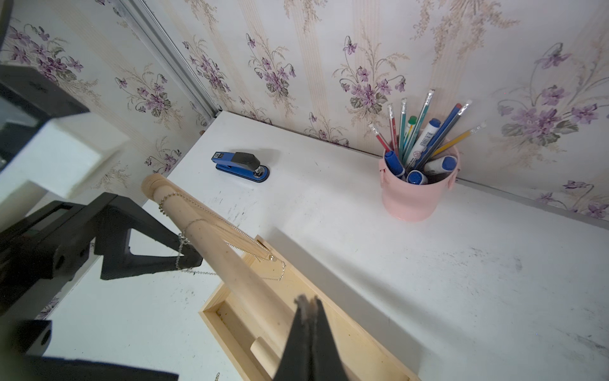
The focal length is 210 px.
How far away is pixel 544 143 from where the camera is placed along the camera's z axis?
29.3 cm

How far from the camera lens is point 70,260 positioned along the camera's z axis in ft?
0.44

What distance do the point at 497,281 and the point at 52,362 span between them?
434mm

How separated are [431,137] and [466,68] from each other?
86mm

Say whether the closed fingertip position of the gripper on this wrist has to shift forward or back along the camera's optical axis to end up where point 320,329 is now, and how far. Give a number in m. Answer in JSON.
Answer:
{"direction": "back", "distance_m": 0.021}

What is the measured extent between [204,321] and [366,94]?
0.45 metres

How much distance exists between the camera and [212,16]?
421 mm

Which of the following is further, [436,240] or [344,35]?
[436,240]

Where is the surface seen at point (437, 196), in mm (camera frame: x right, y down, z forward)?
(188, 9, 307)

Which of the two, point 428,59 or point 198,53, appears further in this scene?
point 198,53

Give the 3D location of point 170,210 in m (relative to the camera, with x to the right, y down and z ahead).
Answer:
(-0.115, 0.017, 0.181)

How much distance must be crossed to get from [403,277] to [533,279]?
0.549 feet

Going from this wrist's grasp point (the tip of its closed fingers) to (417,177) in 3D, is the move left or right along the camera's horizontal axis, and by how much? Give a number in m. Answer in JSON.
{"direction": "right", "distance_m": 0.145}

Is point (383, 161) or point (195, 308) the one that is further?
point (195, 308)

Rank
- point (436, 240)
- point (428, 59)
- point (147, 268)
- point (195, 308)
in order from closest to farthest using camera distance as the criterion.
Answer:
1. point (147, 268)
2. point (428, 59)
3. point (436, 240)
4. point (195, 308)

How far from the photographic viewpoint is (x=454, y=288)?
0.31 meters

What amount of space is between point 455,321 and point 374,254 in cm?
13.2

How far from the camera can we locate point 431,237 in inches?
13.83

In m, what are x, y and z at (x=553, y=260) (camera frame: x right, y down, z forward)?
(0.345, 0.094, 0.298)

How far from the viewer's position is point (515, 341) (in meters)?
0.27

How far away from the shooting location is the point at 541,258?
0.991 ft

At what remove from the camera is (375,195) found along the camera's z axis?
1.349ft

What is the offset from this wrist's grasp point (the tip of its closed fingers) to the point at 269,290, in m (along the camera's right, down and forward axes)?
(-0.024, 0.009, 0.040)

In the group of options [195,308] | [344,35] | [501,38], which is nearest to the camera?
[501,38]

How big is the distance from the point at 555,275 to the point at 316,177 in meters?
0.39

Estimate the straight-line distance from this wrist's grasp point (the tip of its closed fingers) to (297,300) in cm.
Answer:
28.1

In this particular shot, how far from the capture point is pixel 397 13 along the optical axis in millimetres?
267
